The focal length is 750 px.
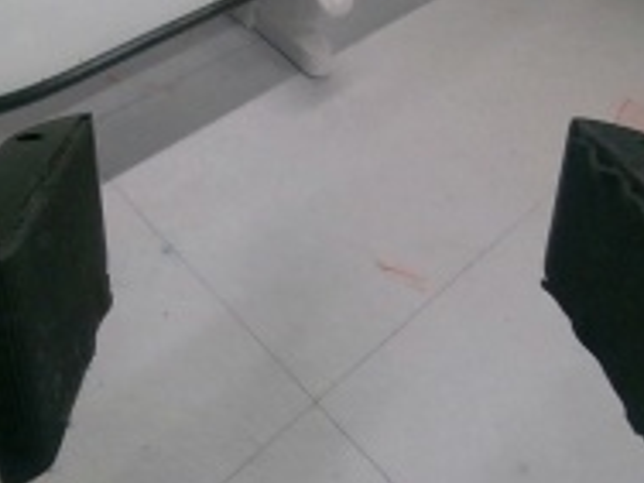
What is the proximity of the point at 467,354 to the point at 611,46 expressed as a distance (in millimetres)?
141

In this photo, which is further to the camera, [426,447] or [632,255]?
[426,447]

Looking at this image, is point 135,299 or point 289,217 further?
point 289,217

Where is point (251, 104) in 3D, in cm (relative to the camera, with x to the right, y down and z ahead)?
(-2.0, -3.8, 20.7)

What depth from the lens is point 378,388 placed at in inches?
6.59

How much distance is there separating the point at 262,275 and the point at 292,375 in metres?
0.026

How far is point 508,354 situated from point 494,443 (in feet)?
0.077

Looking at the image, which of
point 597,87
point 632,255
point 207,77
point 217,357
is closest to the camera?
point 632,255

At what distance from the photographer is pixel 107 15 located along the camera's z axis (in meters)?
0.163

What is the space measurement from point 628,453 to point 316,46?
13.3cm

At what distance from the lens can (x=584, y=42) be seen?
0.848ft

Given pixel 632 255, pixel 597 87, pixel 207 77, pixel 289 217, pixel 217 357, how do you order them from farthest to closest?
pixel 597 87 → pixel 207 77 → pixel 289 217 → pixel 217 357 → pixel 632 255

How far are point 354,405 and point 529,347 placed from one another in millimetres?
48

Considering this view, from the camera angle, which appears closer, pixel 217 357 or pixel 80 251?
pixel 80 251

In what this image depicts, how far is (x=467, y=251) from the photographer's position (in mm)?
195

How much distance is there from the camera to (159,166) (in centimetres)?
18.8

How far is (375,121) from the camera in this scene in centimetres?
21.4

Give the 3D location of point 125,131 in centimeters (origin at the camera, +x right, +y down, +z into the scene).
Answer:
(-5.1, -2.9, 19.1)

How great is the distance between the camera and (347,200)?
196mm

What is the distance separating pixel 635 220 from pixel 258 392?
3.66 inches

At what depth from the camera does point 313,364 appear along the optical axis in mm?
167

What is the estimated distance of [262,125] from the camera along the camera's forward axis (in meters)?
0.204

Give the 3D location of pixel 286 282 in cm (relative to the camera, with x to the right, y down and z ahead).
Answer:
(-0.9, 1.0, 17.7)
